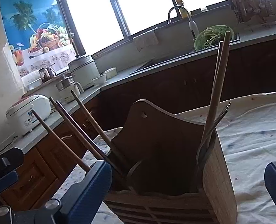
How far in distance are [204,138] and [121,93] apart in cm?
135.1

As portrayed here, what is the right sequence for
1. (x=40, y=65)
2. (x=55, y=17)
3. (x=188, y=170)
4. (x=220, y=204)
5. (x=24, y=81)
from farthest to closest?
1. (x=55, y=17)
2. (x=40, y=65)
3. (x=24, y=81)
4. (x=188, y=170)
5. (x=220, y=204)

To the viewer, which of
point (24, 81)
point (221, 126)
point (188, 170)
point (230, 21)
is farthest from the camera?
point (24, 81)

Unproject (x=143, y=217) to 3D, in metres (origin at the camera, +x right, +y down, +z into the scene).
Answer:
(0.001, 0.126, 0.215)

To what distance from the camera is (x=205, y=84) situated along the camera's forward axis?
1190 mm

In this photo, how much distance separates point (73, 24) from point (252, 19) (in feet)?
6.704

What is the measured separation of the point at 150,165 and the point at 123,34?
2.081 m

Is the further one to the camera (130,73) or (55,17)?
(55,17)

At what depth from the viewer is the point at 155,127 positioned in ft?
0.710

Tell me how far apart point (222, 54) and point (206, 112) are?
0.356 meters

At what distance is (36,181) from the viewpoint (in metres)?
0.977

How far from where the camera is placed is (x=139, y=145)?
23.8 cm

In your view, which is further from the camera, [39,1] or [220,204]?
[39,1]

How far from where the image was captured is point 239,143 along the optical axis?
34.6 cm

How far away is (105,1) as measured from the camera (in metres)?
2.000

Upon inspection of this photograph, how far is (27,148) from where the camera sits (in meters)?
0.988

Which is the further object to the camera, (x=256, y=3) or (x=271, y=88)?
(x=256, y=3)

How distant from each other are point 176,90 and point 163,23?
86.2 centimetres

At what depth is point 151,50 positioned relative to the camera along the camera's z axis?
1810mm

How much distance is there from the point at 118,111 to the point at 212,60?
828mm

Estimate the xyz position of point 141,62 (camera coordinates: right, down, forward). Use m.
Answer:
(0.022, -0.482, 1.914)

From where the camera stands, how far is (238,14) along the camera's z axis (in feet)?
3.909

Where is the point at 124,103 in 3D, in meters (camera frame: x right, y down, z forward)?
(-0.108, -0.060, 1.534)
